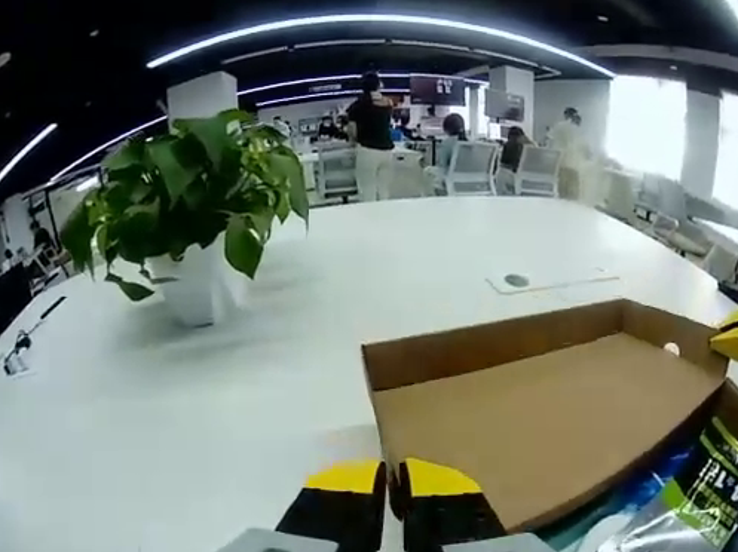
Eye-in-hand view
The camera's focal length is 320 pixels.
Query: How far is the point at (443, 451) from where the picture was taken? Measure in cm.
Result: About 15.6 cm.
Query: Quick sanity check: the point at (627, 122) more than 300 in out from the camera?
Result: no
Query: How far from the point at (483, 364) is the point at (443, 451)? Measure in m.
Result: I'd say 0.102 m.
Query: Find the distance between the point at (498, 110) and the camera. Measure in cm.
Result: Its depth is about 296.8 cm.
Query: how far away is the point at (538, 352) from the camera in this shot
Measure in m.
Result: That's 0.244 m.
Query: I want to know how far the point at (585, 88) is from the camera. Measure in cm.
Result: 365.3 cm, roughly.
